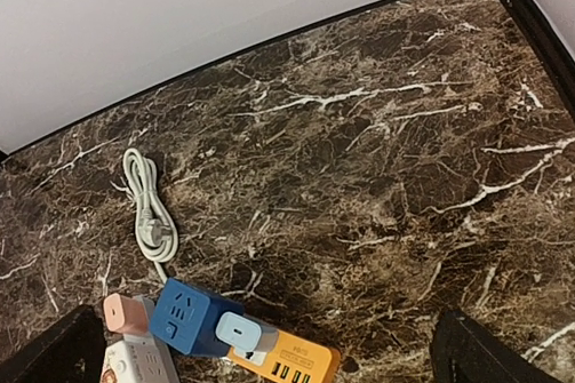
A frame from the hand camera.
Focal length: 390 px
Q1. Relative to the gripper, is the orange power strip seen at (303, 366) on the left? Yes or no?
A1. no

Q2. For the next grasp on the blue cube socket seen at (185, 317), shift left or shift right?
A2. left

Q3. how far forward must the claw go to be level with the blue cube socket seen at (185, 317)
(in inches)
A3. approx. 6.2in

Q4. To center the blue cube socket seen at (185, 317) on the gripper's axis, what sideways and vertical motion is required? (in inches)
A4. left 3.0in, down 7.8in

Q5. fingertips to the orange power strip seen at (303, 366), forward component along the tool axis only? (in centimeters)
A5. approx. 13.1cm

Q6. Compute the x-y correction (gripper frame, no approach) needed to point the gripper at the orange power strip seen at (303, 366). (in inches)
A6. right 1.2in, down 9.3in

